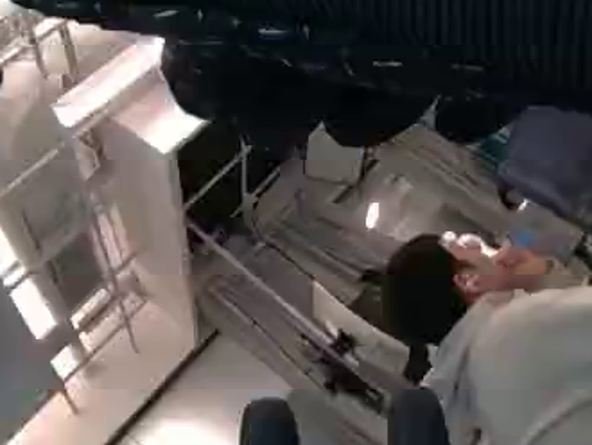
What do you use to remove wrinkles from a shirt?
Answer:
An iron
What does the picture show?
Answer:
A tilted, blurry view of a cluttered indoor space with pale panels and metal rails, and a dark-haired person in a light top on the right.
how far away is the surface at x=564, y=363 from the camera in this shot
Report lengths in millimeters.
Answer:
1031 mm.
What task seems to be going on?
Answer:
Unclear; no obvious robot task
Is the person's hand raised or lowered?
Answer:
Raised near the face
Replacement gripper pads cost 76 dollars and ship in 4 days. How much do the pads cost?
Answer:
The replacement gripper pads cost 76 dollars.
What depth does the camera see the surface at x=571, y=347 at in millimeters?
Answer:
1024 mm.
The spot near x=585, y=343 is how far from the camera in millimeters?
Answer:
1014 mm.
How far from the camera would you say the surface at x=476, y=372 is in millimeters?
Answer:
1105 mm.
